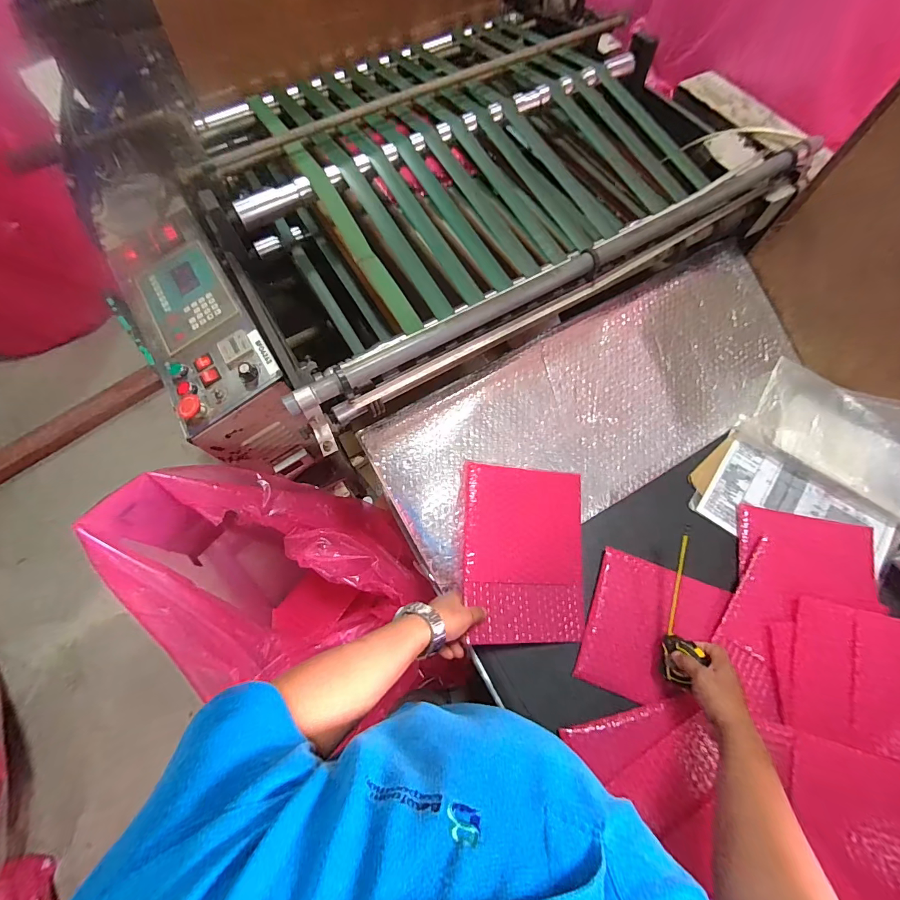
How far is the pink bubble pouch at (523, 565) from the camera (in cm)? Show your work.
Edges: (519, 468), (519, 645)
Real span ≈ 28.1 cm
Span in the image = 645 − 468 = 177 px
Focal length ≈ 400 px
Distance from the camera = focal length × real span ÷ span in the image = 400 × 28.1 ÷ 177 = 63.5 cm
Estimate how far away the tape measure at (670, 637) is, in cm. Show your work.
Edges: (685, 535), (685, 688)
Real span ≈ 21.6 cm
Span in the image = 688 − 535 = 153 px
Distance from the camera = focal length × real span ÷ span in the image = 400 × 21.6 ÷ 153 = 56.5 cm
